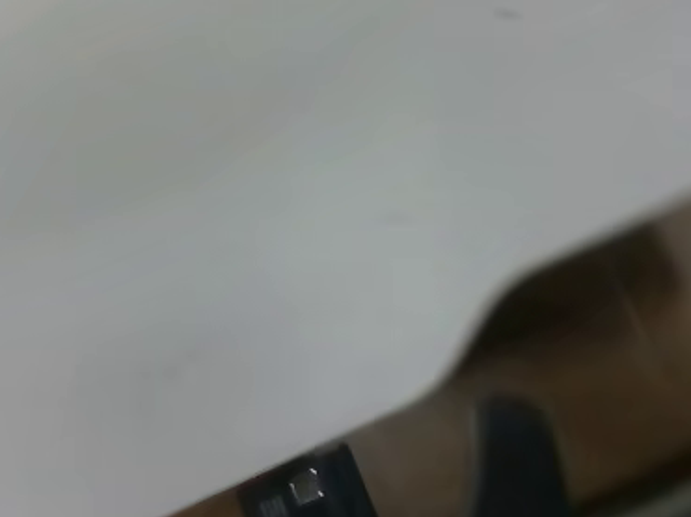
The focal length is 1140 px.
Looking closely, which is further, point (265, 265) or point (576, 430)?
point (576, 430)

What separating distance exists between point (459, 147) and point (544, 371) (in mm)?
962

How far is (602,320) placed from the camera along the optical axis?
1359 millimetres

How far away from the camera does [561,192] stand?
0.414 meters

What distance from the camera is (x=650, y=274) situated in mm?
1372

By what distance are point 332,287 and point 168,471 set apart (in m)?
0.084

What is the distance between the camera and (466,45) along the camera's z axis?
1.384ft

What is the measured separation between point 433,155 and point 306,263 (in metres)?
0.061

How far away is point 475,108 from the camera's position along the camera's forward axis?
0.418 meters

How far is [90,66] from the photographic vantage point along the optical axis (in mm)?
411

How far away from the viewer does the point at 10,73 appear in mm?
409

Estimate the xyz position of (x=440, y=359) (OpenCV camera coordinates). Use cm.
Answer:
(3.3, 3.5, 39.9)

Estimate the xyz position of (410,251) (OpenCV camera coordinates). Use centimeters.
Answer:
(2.3, -0.2, 40.7)

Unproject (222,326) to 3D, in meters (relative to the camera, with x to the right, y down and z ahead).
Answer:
(-0.043, 0.024, 0.398)

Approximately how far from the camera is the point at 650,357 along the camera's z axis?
4.439 feet

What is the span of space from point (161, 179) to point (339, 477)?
0.887 metres

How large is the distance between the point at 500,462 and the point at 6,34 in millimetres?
347

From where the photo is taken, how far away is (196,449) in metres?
0.390

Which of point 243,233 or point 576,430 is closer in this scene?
point 243,233

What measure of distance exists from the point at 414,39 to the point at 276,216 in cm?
8.5

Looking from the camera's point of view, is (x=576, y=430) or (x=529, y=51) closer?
(x=529, y=51)
